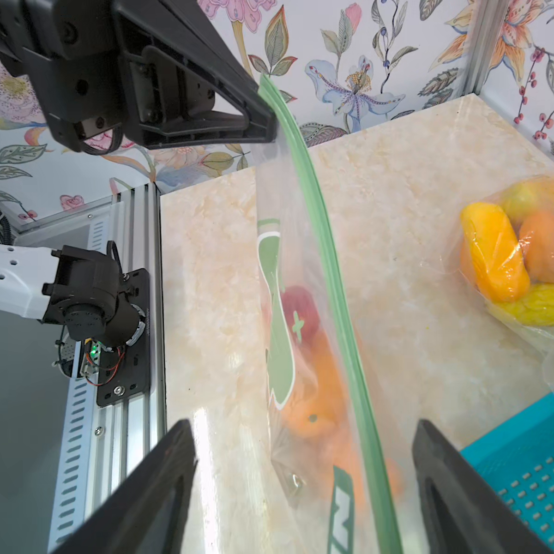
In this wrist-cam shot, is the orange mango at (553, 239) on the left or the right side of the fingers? right
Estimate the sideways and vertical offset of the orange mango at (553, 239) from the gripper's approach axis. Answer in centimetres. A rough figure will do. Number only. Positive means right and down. (25, 3)
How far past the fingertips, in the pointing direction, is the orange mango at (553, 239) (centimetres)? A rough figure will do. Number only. 23
